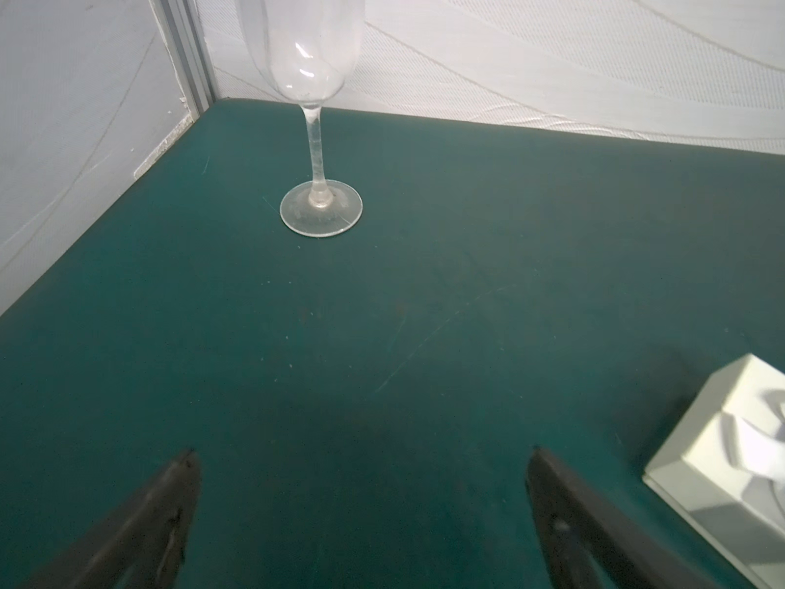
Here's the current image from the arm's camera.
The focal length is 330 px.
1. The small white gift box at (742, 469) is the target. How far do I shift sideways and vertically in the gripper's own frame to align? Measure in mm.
right: 148 mm / down: 31 mm
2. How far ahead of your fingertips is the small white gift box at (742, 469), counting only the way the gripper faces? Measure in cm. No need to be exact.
~2 cm
